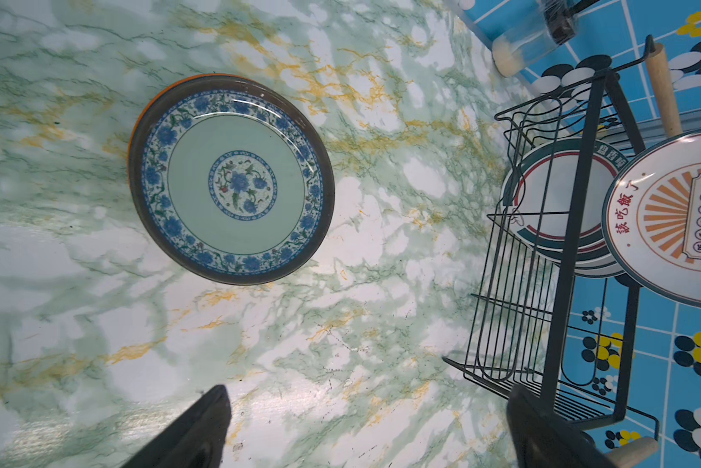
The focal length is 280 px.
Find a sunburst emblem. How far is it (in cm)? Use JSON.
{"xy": [681, 221], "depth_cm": 34.7}
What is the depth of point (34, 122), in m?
0.185
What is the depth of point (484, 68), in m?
0.478
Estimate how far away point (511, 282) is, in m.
0.548
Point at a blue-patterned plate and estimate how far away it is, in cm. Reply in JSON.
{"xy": [230, 181], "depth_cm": 22.9}
